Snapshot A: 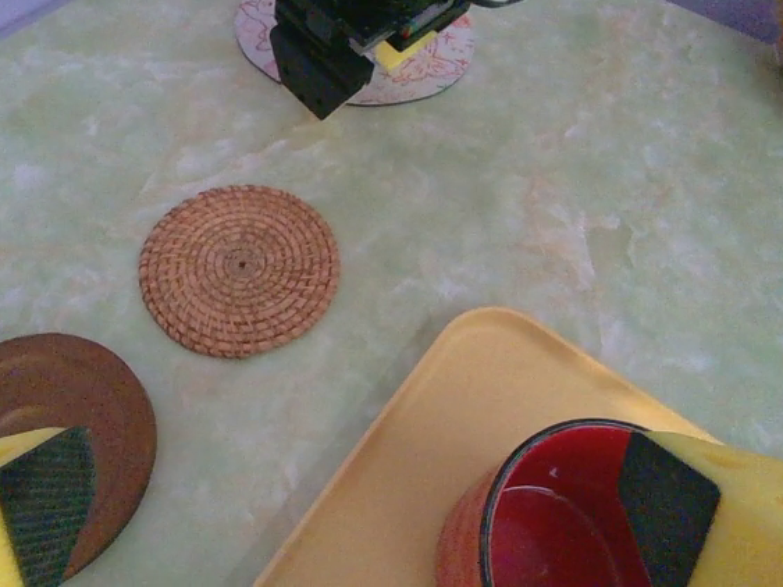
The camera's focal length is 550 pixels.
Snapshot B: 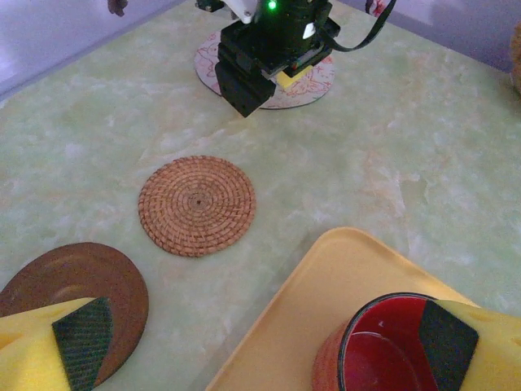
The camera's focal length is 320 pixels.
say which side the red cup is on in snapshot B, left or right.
right
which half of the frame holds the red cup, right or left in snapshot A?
right
